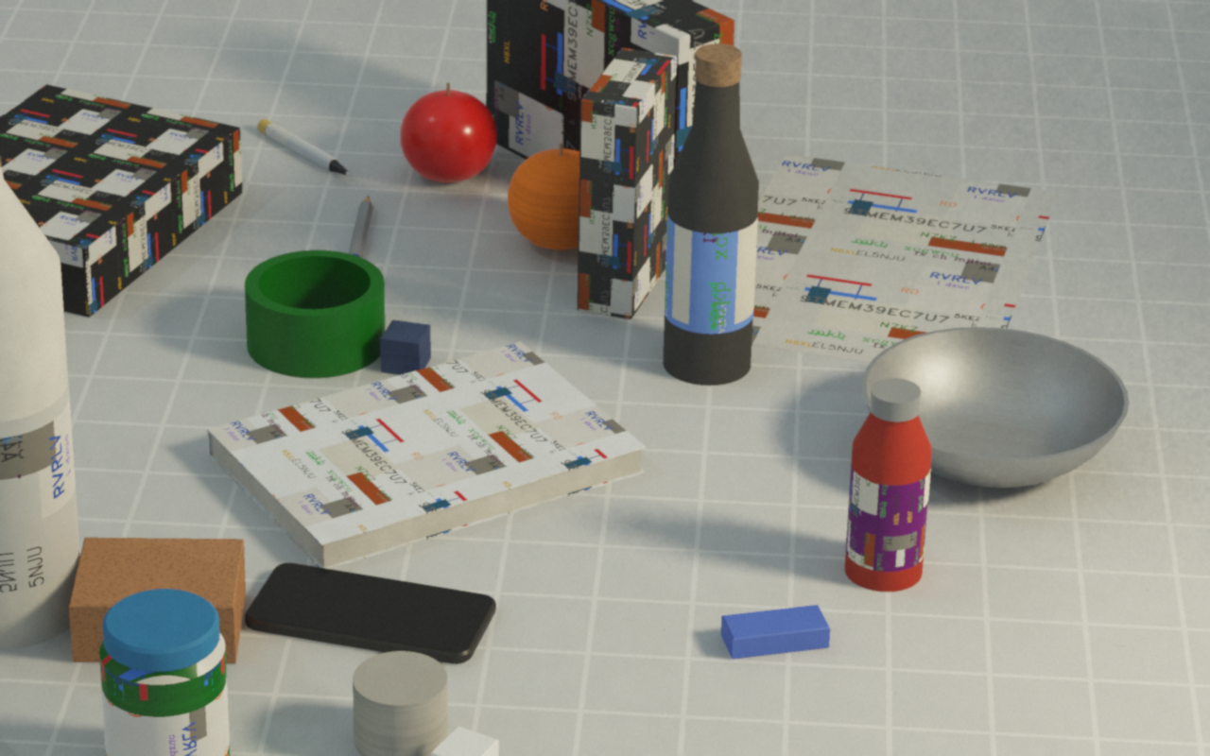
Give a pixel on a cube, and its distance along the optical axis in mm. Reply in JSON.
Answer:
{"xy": [405, 347], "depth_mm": 2327}

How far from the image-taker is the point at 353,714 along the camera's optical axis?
6.554ft

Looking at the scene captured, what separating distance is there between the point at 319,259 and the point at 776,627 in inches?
19.62

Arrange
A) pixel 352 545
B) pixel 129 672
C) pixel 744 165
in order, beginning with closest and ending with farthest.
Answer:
pixel 129 672 → pixel 352 545 → pixel 744 165

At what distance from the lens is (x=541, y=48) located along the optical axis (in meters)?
2.57

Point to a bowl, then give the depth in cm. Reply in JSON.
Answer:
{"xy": [1006, 403], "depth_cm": 230.3}

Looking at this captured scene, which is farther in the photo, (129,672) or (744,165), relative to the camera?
(744,165)

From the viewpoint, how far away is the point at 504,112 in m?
2.63

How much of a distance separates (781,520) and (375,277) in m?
0.35

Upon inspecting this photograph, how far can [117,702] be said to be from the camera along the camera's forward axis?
1.89 m

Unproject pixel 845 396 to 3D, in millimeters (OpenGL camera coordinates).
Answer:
(161, -12, -2326)

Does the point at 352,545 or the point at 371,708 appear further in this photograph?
the point at 352,545

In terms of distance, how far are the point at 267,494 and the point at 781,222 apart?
0.53 metres

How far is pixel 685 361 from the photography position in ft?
7.64

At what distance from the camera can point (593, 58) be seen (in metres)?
2.52

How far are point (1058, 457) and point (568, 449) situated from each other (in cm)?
31.1

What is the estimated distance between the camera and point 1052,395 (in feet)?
7.53

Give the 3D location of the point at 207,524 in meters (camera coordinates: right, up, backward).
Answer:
(-0.249, -0.091, -2.172)

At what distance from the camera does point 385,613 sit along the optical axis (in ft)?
6.80
